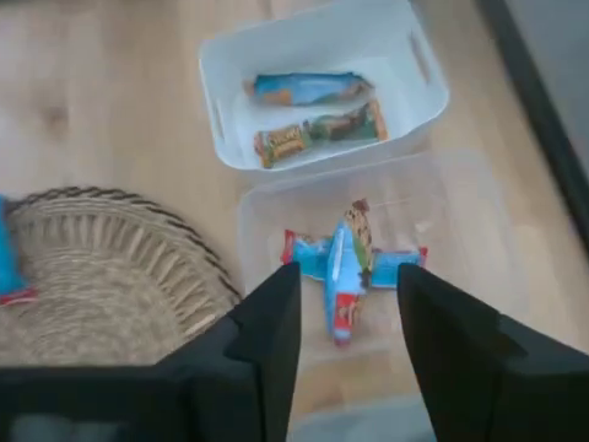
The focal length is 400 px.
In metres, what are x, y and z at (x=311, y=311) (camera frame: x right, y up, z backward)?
(0.015, -0.081, -0.358)

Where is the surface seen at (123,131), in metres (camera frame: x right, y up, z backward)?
(-0.185, 0.096, -0.436)

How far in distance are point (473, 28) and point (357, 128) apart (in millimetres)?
185

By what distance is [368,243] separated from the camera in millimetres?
339

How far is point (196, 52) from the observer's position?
455 mm

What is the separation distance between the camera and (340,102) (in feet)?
1.27

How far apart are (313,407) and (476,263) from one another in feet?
0.63

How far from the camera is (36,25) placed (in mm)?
495

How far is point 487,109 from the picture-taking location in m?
0.39

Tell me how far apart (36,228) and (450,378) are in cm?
44.9

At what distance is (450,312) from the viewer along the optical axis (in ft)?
0.24

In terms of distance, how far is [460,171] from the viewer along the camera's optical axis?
377 millimetres

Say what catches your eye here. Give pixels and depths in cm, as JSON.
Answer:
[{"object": "white bin", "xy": [393, 55], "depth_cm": 37.9}]

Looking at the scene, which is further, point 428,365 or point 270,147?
point 270,147

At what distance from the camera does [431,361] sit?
81mm

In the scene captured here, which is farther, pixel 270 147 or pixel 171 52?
pixel 171 52

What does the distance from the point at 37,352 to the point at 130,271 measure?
111 mm

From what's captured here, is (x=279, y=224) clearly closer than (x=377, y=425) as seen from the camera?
No
